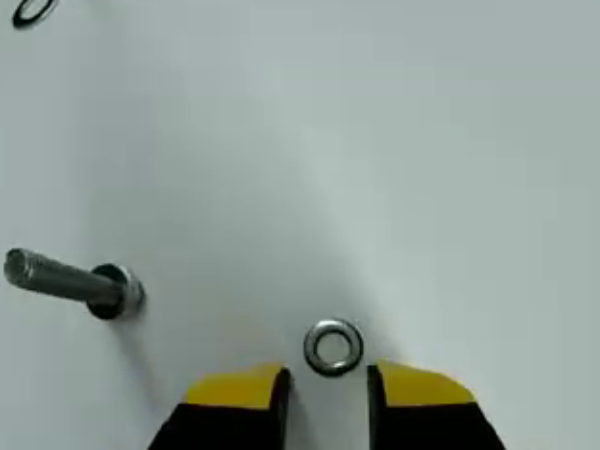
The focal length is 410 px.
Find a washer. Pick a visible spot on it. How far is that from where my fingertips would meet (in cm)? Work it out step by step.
Where the fingertips would meet: pixel (345, 356), depth ≈ 12.8 cm
Washer: pixel (329, 327), depth ≈ 13.4 cm
Forward = object depth − fingertip depth = 13.4 − 12.8 = 0.6 cm
Right of the fingertips ≈ -0.5 cm
Down from the fingertips ≈ -0.8 cm
Distance = √(forward² + right² + down²) = √(0.6² + (-0.5)² + (-0.8)²) = 1.1 cm
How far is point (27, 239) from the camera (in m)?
0.14
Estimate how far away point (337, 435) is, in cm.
12.1
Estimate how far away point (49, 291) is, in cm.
8.8
